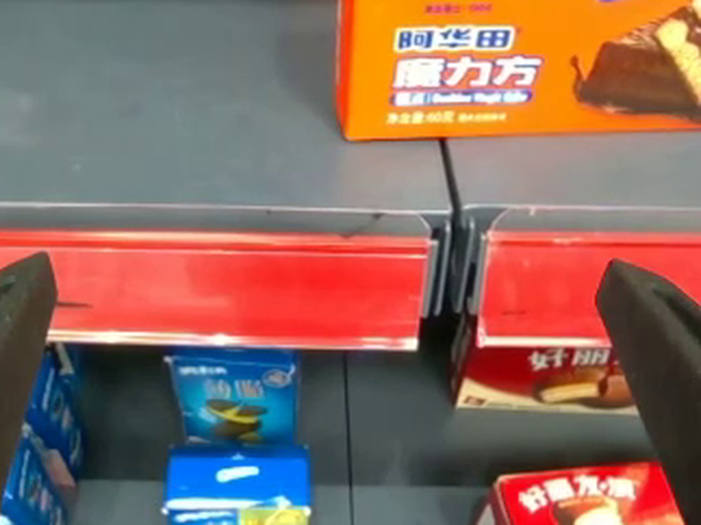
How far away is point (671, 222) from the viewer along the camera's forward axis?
0.245 meters

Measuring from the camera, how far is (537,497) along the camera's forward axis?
49.8cm

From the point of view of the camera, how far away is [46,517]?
50.8 centimetres

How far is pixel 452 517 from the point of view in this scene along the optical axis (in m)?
0.594

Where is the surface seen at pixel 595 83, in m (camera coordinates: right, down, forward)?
(0.083, -0.061, 0.255)

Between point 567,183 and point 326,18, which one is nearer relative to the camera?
point 567,183

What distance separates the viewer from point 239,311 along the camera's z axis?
9.47 inches

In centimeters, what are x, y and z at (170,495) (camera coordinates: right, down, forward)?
(-12.1, 15.6, 45.8)

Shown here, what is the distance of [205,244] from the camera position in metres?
0.229

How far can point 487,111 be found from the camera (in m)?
0.258

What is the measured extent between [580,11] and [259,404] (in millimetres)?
413

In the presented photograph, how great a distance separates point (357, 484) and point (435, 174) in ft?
1.379

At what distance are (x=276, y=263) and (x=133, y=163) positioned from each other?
66mm

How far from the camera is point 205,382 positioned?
54.9cm

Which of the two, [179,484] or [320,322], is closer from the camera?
[320,322]

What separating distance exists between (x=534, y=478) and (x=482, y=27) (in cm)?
36.5

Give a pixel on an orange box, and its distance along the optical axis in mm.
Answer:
(610, 20), 238 mm

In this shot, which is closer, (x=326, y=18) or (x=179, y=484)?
(x=326, y=18)
